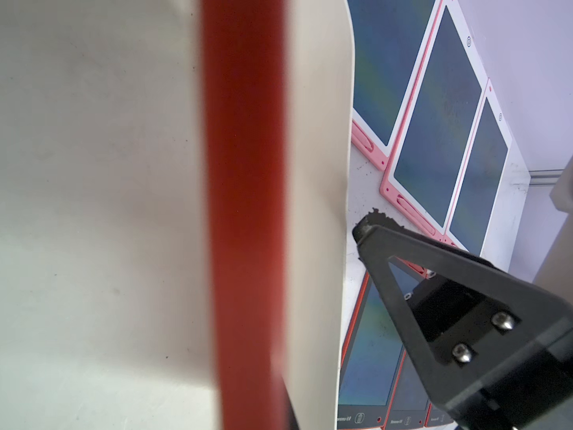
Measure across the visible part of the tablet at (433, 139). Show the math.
Real size ~ 29.1 cm
Edges: (410, 219), (467, 26)
Apparent size = sqrt((467 - 410)**2 + (219 - 26)**2) = 201 px
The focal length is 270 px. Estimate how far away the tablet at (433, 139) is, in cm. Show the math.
Distance = focal length * real size / apparent size = 270 * 29.1 / 201 = 39.1 cm
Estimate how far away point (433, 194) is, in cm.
38.7
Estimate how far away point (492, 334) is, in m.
0.12
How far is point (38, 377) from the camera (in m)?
0.15
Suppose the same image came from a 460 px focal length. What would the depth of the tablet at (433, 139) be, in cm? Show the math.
Distance = focal length * real size / apparent size = 460 * 29.1 / 201 = 66.6 cm
